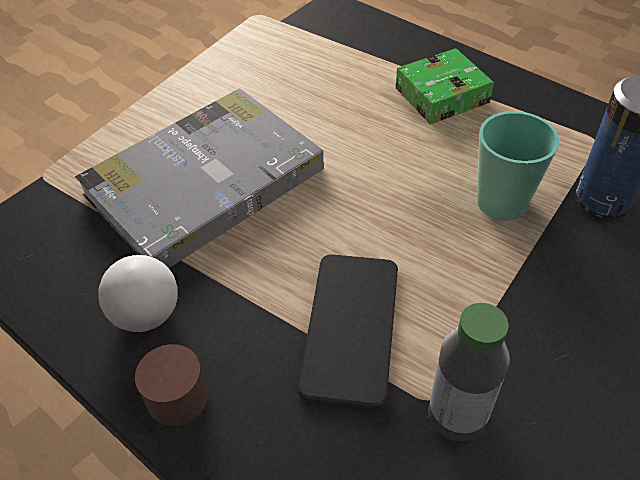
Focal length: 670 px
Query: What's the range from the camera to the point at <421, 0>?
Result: 95.8 inches
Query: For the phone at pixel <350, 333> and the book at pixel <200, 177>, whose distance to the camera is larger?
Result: the book
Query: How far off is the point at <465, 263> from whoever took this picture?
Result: 24.4 inches
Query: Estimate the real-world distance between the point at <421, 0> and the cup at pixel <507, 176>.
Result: 79.4 inches
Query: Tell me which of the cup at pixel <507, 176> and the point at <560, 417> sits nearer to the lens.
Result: the point at <560, 417>
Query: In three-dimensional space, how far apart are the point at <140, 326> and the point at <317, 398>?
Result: 6.1 inches
